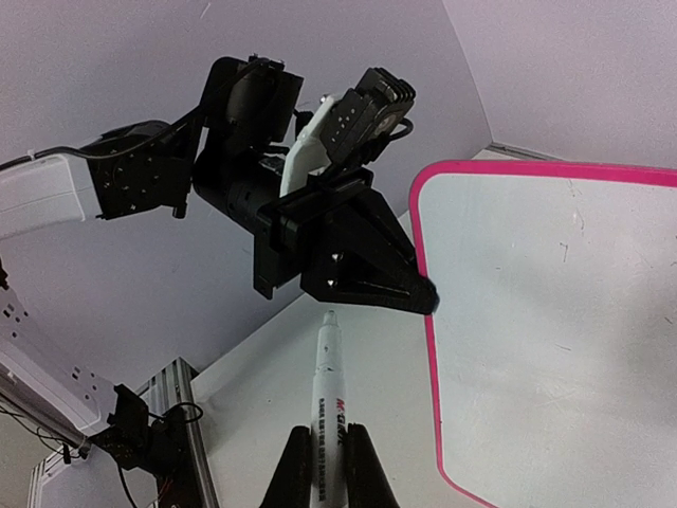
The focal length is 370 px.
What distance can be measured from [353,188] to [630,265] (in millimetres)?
162

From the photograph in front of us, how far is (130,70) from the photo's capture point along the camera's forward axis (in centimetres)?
40.2

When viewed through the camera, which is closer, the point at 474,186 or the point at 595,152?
the point at 474,186

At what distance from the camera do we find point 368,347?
469 mm

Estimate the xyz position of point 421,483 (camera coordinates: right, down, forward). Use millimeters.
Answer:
(90, 224, 303)

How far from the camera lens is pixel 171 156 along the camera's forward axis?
23.1cm

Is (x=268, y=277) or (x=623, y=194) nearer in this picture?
(x=623, y=194)

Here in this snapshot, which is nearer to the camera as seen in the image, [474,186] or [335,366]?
[335,366]

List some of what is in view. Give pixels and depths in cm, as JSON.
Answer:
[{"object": "white marker", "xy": [329, 397], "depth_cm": 10.1}]

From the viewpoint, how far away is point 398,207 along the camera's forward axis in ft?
2.207

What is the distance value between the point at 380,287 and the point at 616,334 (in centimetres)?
13.7

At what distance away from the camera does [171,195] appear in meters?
0.242

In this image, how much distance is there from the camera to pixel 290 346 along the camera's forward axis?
540 millimetres

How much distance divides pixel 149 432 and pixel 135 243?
27.4 cm

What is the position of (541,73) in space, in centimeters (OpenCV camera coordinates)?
(34.1, -29.3, 47.3)

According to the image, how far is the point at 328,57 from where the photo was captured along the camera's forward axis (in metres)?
0.510

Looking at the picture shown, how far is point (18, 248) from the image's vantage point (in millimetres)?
410

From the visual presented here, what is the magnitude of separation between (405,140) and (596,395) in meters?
0.557
